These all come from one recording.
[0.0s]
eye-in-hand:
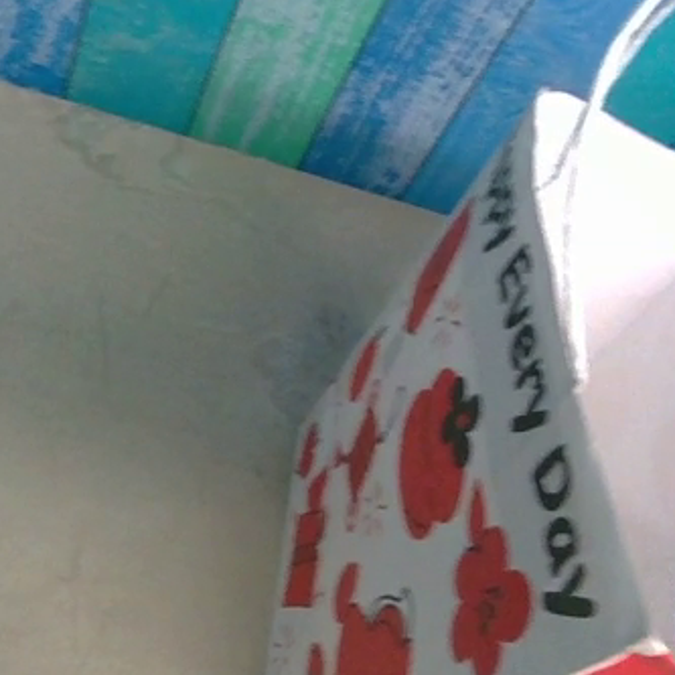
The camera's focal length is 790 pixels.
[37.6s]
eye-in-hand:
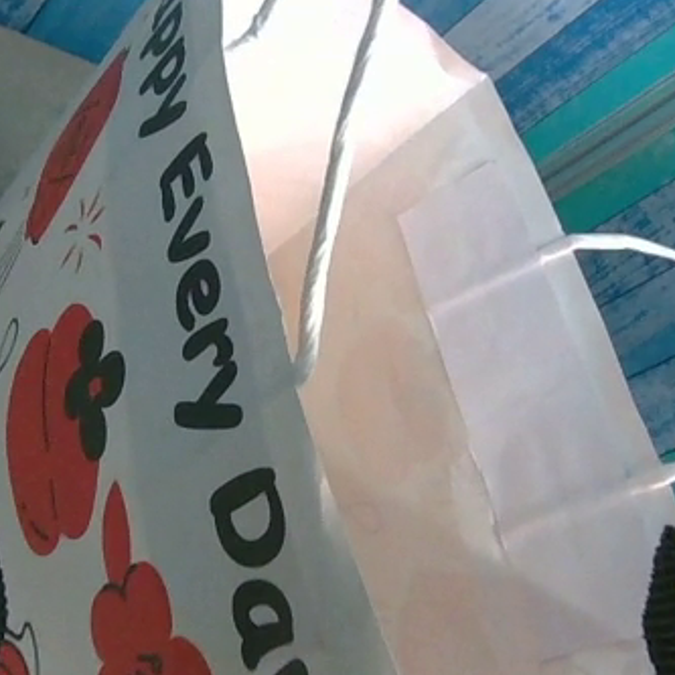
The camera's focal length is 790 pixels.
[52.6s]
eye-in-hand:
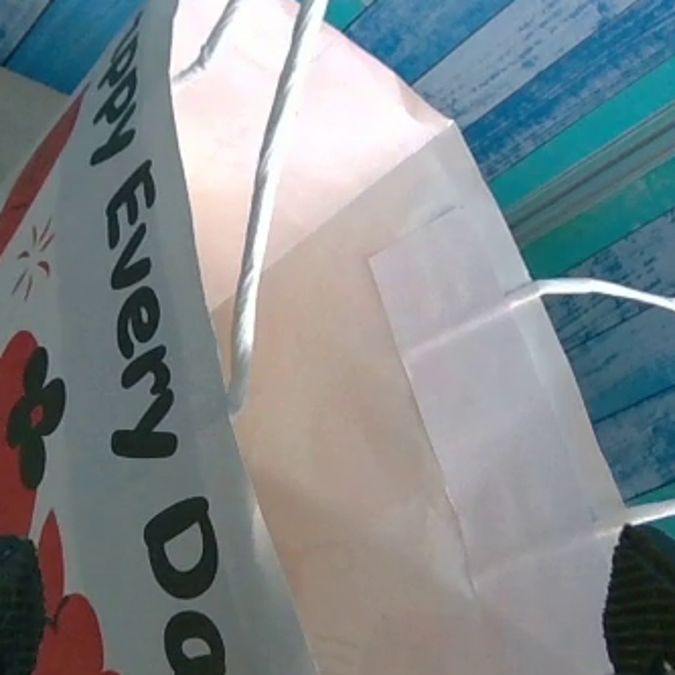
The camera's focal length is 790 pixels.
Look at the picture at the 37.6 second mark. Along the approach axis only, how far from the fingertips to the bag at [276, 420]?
About 35 mm.
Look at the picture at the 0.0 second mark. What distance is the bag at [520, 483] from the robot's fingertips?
128 mm away.
